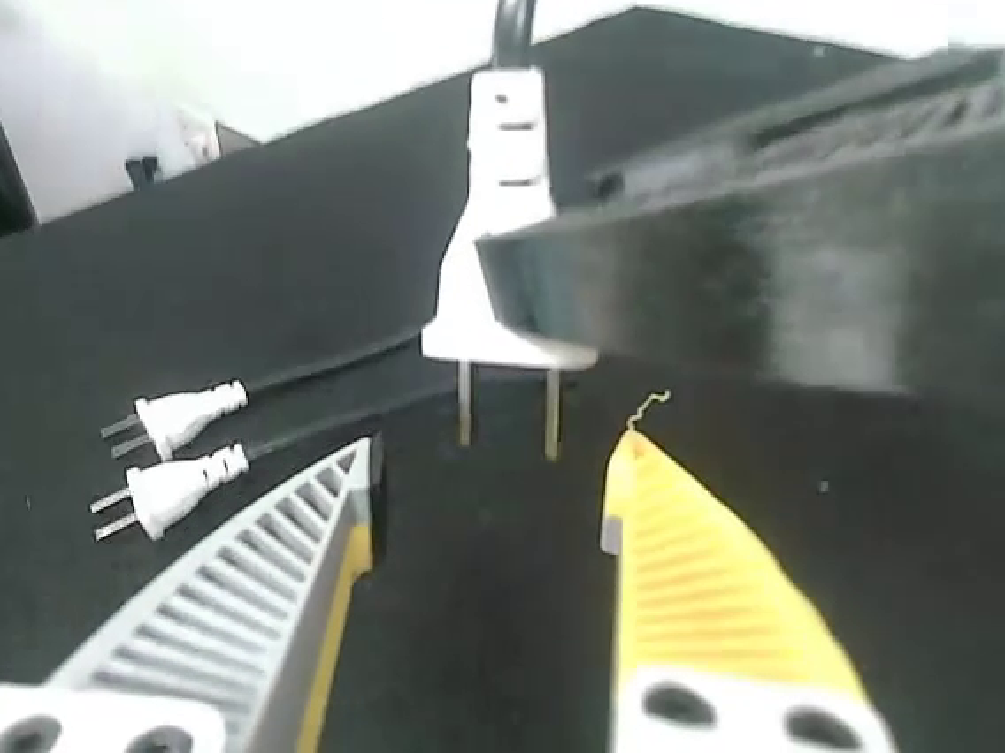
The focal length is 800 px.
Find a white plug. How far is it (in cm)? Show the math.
Location: (168, 488)
Opposite edges: (162, 463), (176, 521)
Size in pixels = √((176 − 162)² + (521 − 463)²) = 60 px
True size ≈ 2.1 cm
Distance = focal length × true size / size in pixels = 800 × 2.1 / 60 = 28.0 cm
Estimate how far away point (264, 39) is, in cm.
149.8
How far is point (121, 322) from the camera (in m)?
0.362
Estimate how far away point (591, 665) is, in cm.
22.5
